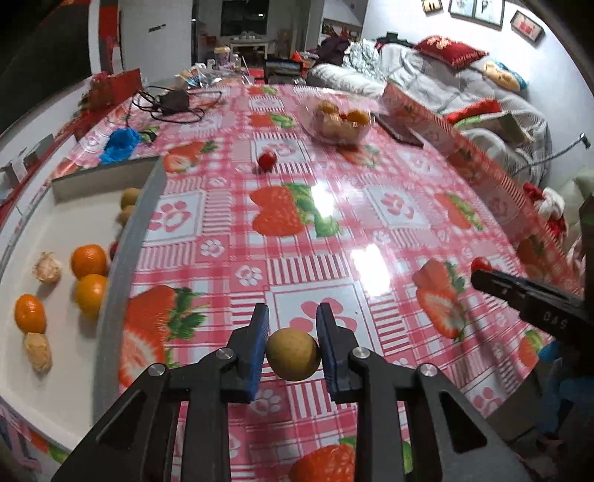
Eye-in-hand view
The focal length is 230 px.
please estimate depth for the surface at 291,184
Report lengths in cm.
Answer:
24.7
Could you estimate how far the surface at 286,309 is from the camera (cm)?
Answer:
15.9
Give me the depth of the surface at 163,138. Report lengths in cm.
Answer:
30.3
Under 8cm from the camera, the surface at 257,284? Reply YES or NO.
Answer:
NO
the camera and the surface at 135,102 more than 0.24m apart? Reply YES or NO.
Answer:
YES
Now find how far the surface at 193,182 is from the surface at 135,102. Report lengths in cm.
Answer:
47.8
